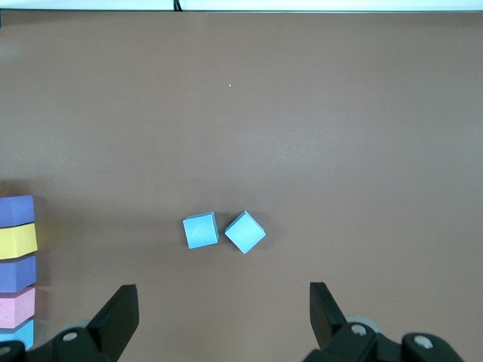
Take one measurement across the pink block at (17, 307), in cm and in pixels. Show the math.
True size ≈ 6.9 cm
Edges: (17, 292), (17, 325)
Size in the image = 325 - 292 = 33 px
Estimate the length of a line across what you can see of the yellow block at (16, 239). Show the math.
True size ≈ 6.4 cm
Edges: (15, 227), (19, 257)
Size in the image = sqrt((19 - 15)^2 + (257 - 227)^2) = 30 px
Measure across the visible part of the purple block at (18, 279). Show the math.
True size ≈ 6.7 cm
Edges: (18, 258), (18, 291)
Size in the image = 291 - 258 = 33 px
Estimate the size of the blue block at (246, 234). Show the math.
True size ≈ 6.5 cm
Edges: (234, 221), (256, 244)
Size in the image = sqrt((256 - 234)^2 + (244 - 221)^2) = 32 px
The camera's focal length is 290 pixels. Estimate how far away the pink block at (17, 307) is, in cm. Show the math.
Distance = focal length * true size / size in the image = 290 * 6.9 / 33 = 60.6 cm
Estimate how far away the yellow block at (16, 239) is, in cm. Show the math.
Distance = focal length * true size / size in the image = 290 * 6.4 / 30 = 61.9 cm
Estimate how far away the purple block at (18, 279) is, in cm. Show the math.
Distance = focal length * true size / size in the image = 290 * 6.7 / 33 = 58.9 cm
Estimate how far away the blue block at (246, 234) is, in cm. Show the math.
Distance = focal length * true size / size in the image = 290 * 6.5 / 32 = 58.9 cm
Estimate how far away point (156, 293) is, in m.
0.657
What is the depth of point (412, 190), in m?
0.647
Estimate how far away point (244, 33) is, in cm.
63.7
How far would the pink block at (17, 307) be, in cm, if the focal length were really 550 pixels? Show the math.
Distance = focal length * true size / size in the image = 550 * 6.9 / 33 = 115.0 cm
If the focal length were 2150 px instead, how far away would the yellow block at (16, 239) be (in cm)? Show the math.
Distance = focal length * true size / size in the image = 2150 * 6.4 / 30 = 458.7 cm
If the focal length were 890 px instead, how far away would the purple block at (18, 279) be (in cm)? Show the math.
Distance = focal length * true size / size in the image = 890 * 6.7 / 33 = 180.7 cm
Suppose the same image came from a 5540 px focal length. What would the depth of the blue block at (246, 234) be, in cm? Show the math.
Distance = focal length * true size / size in the image = 5540 * 6.5 / 32 = 1125.3 cm
